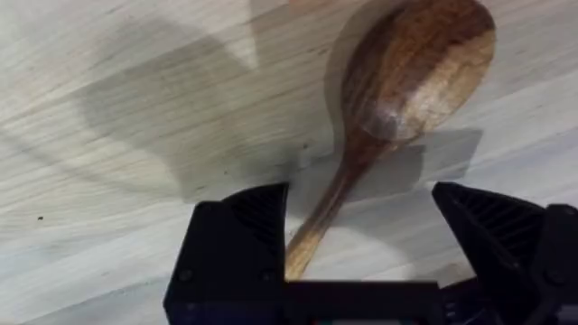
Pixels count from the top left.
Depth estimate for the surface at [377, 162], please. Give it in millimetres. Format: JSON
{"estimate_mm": 208}
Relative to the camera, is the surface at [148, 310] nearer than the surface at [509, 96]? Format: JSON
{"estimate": false}
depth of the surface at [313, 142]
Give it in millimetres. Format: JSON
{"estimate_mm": 192}
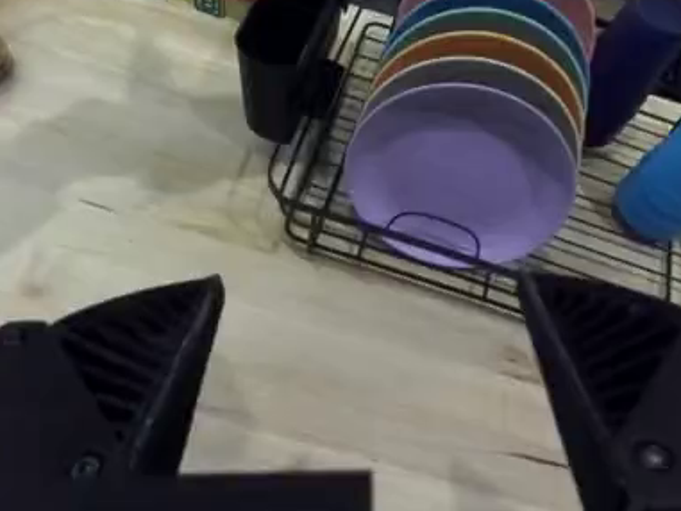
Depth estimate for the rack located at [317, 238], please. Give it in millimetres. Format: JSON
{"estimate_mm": 552}
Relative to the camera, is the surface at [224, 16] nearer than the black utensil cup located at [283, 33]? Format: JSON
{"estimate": false}
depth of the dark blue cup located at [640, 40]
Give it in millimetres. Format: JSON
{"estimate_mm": 515}
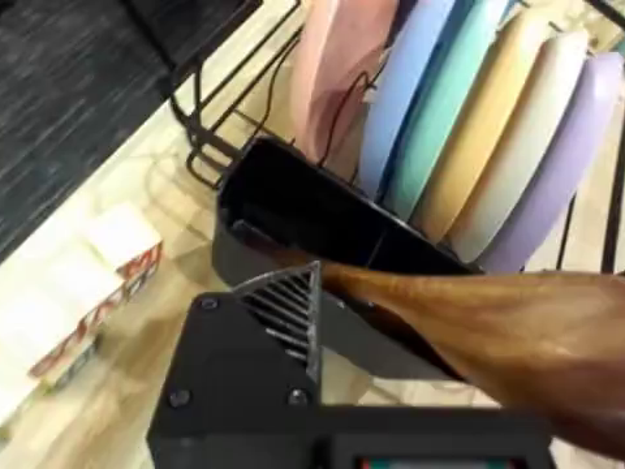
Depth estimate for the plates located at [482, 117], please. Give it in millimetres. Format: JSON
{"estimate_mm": 264}
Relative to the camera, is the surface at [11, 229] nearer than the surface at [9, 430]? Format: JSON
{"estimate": false}
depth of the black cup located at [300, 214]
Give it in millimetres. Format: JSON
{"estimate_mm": 274}
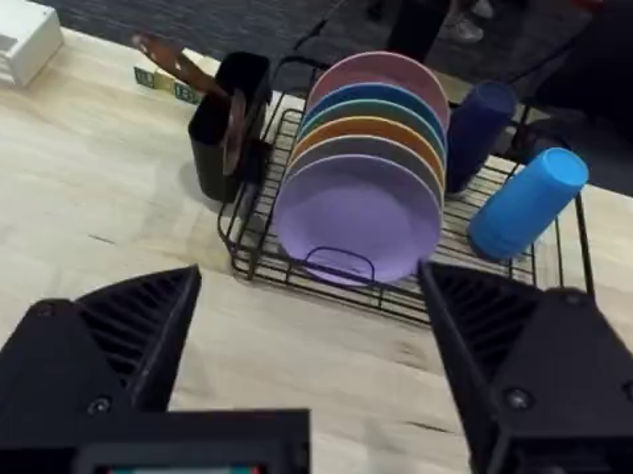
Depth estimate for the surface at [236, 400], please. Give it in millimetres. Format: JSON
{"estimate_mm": 477}
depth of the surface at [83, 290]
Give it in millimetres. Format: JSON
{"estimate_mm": 503}
